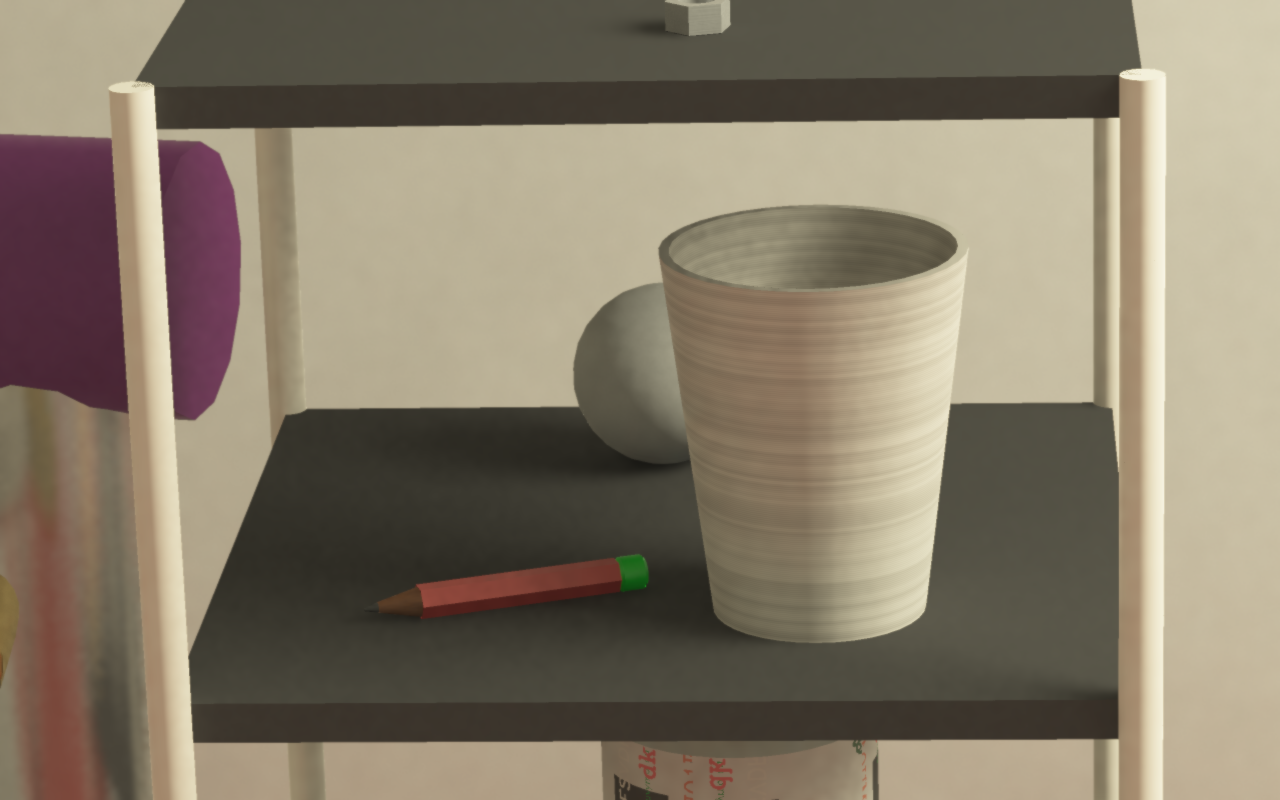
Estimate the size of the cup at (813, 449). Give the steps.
True size ≈ 13.0 cm
Edges: (813, 205), (813, 642)
Size in pixels = 642 - 205 = 437 px
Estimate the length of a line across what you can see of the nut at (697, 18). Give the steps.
True size ≈ 1.8 cm
Edges: (665, 18), (729, 18)
Size in pixels = 729 - 665 = 64 px
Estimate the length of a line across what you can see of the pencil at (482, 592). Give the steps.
True size ≈ 8.5 cm
Edges: (364, 609), (647, 570)
Size in pixels = sqrt((647 - 364)^2 + (609 - 570)^2) = 286 px
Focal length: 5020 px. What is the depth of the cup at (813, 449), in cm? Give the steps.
Depth = focal length * true size / size in pixels = 5020 * 13.0 / 437 = 149.3 cm
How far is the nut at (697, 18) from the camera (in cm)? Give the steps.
Depth = focal length * true size / size in pixels = 5020 * 1.8 / 64 = 141.2 cm
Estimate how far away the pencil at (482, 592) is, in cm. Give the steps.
Depth = focal length * true size / size in pixels = 5020 * 8.5 / 286 = 149.2 cm
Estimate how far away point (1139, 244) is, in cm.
133.2
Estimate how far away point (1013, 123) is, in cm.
208.0
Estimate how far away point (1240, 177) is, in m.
2.069
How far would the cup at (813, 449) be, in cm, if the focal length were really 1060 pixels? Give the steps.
Depth = focal length * true size / size in pixels = 1060 * 13.0 / 437 = 31.5 cm
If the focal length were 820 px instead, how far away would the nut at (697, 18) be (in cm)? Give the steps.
Depth = focal length * true size / size in pixels = 820 * 1.8 / 64 = 23.1 cm
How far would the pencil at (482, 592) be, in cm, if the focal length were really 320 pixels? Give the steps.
Depth = focal length * true size / size in pixels = 320 * 8.5 / 286 = 9.5 cm
